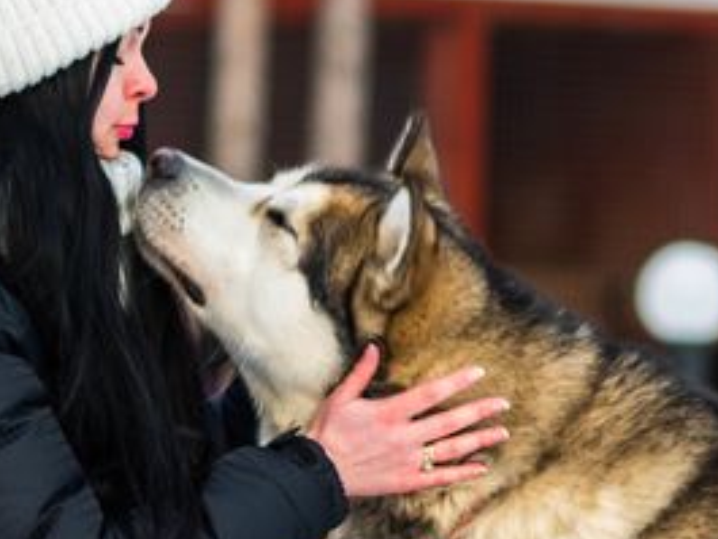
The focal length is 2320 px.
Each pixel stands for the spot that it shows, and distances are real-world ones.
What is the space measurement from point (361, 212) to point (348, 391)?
38cm

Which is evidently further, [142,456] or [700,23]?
[700,23]

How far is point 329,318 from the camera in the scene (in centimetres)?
331

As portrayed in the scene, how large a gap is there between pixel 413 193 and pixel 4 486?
3.12ft

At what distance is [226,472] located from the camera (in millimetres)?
2771

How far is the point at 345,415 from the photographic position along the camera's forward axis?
3.00 m

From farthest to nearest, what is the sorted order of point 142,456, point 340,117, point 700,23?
point 700,23 > point 340,117 > point 142,456

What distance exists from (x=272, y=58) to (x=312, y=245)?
11.2 m

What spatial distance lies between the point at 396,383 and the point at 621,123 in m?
11.5

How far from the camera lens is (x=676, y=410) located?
11.2 ft

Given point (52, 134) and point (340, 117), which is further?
point (340, 117)

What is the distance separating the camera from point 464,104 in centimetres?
1332

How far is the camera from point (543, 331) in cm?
342

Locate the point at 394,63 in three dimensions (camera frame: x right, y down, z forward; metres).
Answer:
(0.22, -1.27, 14.36)

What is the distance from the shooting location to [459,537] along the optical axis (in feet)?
10.9

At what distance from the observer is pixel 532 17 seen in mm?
13596

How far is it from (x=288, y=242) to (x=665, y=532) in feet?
2.20

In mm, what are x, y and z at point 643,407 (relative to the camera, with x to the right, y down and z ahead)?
(415, 201, 3390)

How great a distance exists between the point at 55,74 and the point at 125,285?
37 cm

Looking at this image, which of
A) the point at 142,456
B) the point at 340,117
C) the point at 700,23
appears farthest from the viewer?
the point at 700,23

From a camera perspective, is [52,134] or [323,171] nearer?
[52,134]

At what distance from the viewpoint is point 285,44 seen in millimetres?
14618

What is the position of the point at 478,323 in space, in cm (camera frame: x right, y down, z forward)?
(17, 8, 337)
